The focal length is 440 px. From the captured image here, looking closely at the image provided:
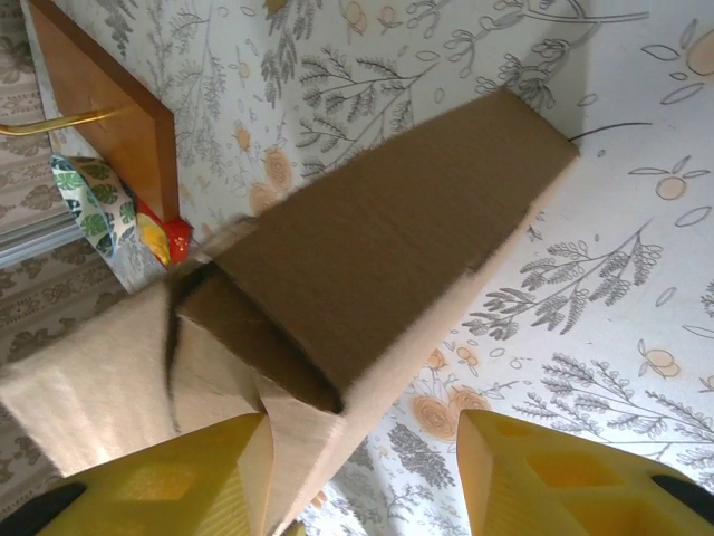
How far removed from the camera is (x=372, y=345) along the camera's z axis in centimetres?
8.3

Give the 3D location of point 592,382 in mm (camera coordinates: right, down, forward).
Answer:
(111, 55, 206)

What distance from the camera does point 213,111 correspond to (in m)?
0.316

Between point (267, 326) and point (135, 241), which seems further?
point (135, 241)

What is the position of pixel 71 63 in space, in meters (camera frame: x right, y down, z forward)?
(-0.271, -0.192, 0.404)

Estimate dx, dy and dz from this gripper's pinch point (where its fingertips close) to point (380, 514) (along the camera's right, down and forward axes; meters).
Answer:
(0.020, 0.220, 0.355)

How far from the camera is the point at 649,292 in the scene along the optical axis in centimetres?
16.9

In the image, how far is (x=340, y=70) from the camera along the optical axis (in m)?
0.222

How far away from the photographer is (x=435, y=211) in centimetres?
11.1

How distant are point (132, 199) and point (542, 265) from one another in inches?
16.96

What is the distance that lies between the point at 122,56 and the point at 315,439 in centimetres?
40.8

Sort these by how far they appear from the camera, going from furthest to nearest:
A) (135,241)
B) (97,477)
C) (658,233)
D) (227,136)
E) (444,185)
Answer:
(135,241) > (227,136) > (658,233) > (444,185) > (97,477)

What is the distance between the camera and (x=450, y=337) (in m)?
0.257

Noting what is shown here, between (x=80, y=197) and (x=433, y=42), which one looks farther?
(x=80, y=197)

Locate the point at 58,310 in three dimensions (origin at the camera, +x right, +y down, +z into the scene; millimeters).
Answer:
(-531, 76, 759)

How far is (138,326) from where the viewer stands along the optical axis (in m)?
0.088

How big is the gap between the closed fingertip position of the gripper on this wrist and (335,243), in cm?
4.1

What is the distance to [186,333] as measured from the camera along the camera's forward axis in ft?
0.285

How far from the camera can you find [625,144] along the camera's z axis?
152 millimetres

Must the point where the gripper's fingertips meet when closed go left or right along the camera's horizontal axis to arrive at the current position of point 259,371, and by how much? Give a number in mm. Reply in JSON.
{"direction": "left", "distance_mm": 20}

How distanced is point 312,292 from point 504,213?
0.064 metres

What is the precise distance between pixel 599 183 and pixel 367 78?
0.384 feet

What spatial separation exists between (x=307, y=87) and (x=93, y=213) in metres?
0.404

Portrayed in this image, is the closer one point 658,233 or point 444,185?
point 444,185

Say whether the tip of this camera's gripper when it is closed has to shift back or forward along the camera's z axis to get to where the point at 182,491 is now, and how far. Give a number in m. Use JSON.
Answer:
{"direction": "back", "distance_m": 0.023}

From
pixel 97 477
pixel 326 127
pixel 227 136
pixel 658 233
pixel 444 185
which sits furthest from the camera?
pixel 227 136
